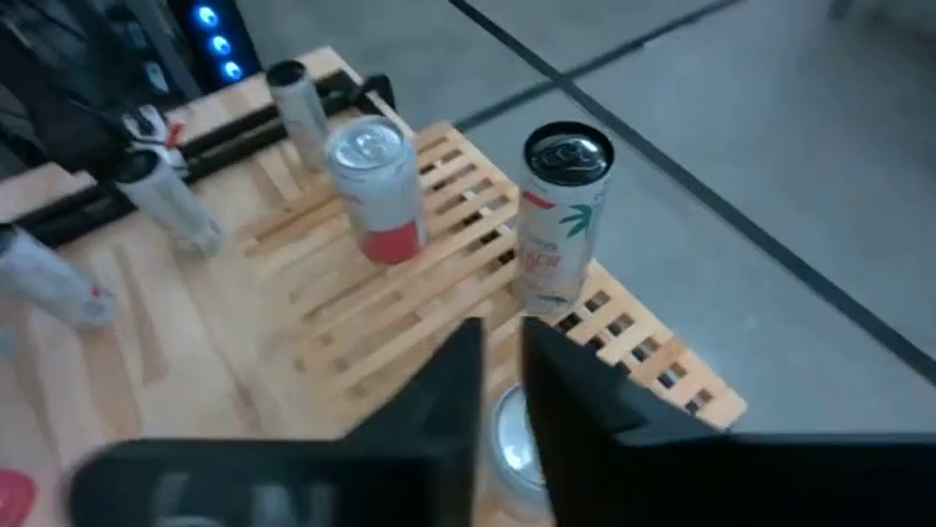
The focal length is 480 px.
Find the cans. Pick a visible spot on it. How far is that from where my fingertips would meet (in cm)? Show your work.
Where the fingertips would meet: pixel (511, 340), depth ≈ 10.9 cm
Cans: pixel (563, 220), depth ≈ 29.0 cm
Ahead = object depth - fingertip depth = 29.0 - 10.9 = 18.1 cm
Right of the fingertips ≈ 4.9 cm
Down from the fingertips ≈ -4.2 cm
Straight-line distance = sqrt(ahead^2 + right^2 + down^2) = sqrt(18.1^2 + 4.9^2 + (-4.2)^2) = 19.2 cm
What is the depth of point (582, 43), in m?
2.269
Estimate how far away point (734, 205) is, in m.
1.705
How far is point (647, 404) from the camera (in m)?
0.066
